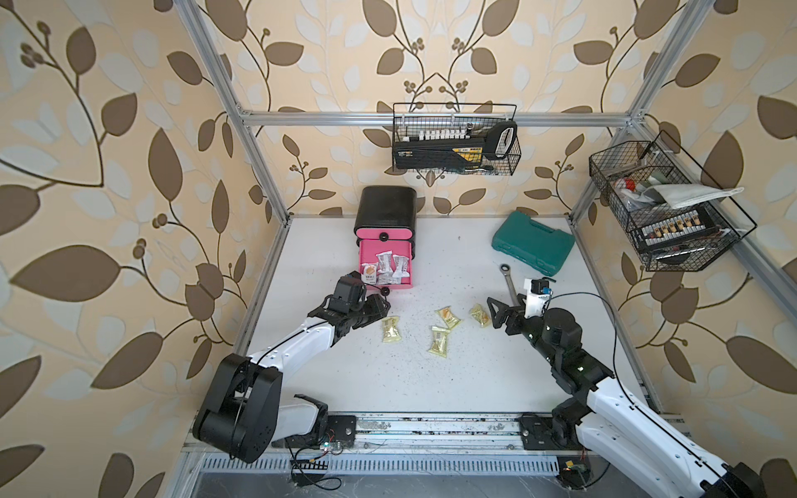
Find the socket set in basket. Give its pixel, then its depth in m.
(698, 222), 0.659 m
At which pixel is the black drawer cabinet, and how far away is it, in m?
(390, 212), 1.013 m
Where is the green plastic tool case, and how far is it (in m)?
(545, 247), 1.092 m
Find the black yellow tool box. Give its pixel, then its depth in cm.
(453, 152), 84.1 cm
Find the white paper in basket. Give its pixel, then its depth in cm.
(681, 195), 63.8 cm
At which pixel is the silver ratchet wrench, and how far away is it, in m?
(504, 268), 1.066 m
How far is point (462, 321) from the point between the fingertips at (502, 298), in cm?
18.0
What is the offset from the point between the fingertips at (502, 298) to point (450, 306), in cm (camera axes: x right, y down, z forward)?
-11.5, 5.4, 16.8
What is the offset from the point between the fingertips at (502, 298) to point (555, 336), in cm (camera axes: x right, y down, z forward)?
4.4, 4.1, -20.3
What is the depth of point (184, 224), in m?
0.737
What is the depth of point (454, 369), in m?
0.859
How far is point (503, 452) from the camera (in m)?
0.730
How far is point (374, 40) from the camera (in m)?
0.786
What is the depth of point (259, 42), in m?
0.799
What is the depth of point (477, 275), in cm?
104.9
